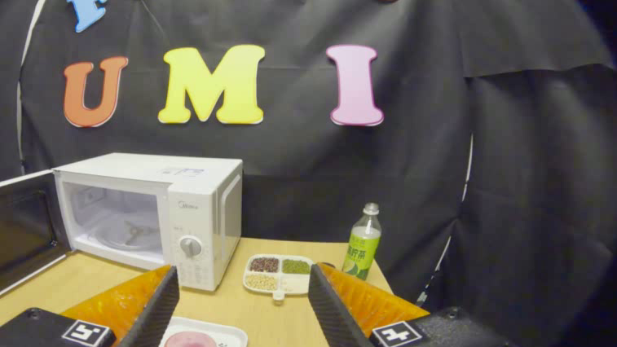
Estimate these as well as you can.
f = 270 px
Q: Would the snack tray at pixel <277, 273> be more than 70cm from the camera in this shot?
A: No.
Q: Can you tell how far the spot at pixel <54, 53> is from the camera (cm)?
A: Around 57.7cm.
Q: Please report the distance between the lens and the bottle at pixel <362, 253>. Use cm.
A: Around 52.3cm.
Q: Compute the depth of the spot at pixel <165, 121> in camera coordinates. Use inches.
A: Around 29.7in.
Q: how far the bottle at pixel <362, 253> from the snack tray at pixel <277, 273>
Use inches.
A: Around 7.8in.
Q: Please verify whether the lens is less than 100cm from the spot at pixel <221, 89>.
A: Yes.
